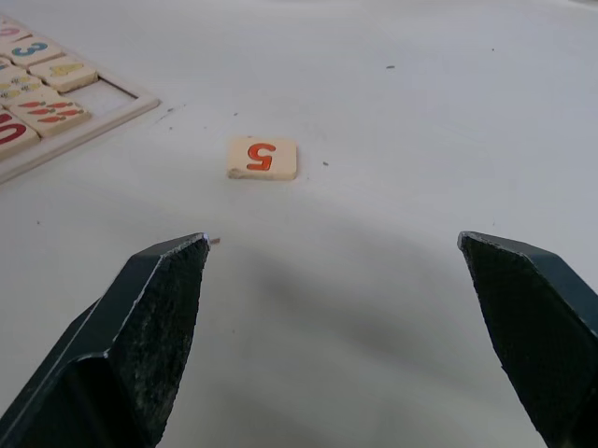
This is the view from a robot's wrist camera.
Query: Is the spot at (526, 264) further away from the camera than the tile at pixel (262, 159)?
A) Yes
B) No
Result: B
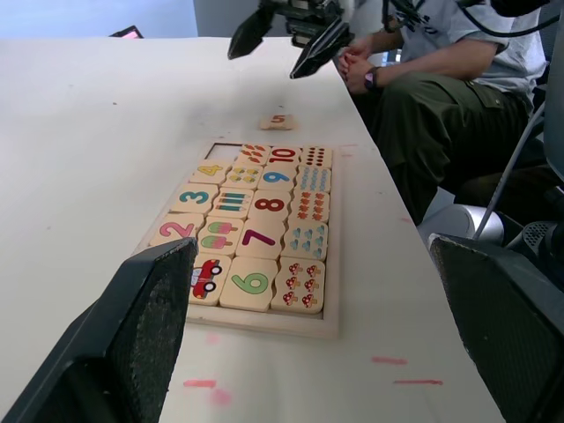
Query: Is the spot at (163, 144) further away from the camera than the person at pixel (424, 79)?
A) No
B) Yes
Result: A
